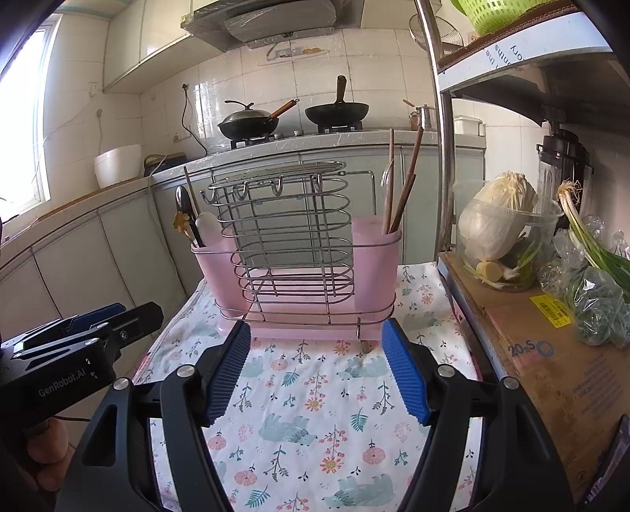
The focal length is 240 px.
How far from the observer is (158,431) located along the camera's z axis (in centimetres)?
20.4

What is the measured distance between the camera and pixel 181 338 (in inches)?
14.33

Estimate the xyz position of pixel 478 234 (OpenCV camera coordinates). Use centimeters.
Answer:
(26.2, -4.2, 32.6)

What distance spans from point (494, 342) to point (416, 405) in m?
0.285

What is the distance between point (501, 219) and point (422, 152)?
2.066ft

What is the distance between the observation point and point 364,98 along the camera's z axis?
118.9 cm

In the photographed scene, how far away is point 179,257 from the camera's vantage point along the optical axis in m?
1.151

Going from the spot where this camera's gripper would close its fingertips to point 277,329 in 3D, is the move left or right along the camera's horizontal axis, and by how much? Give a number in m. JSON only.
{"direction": "left", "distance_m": 0.054}

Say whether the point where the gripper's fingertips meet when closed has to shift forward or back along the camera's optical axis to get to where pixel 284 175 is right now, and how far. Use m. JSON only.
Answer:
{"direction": "forward", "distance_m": 0.093}

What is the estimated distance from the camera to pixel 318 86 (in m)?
1.182

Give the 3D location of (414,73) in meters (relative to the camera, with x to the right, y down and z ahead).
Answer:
(0.599, -1.134, 1.057)

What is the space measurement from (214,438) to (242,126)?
1201mm

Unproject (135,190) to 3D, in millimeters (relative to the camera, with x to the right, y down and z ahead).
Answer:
(-832, -321, 856)

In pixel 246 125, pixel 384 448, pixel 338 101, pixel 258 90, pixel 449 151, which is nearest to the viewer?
pixel 384 448

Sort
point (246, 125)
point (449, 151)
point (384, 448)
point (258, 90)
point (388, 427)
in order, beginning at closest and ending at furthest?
point (384, 448)
point (388, 427)
point (449, 151)
point (246, 125)
point (258, 90)

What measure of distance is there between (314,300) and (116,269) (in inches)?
36.39

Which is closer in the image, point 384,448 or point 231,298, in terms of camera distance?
point 384,448

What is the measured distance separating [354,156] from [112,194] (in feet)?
3.323

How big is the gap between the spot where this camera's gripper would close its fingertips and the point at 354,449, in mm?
175

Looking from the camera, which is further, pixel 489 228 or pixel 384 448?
pixel 489 228

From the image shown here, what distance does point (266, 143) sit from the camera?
2.793ft

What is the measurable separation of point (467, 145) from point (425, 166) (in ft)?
0.712

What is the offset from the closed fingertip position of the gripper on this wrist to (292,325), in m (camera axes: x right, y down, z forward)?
(-0.034, 0.052, 0.195)

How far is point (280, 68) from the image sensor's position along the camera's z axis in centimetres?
113.5

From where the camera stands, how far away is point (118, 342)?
9.4 centimetres

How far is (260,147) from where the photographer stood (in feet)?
2.826
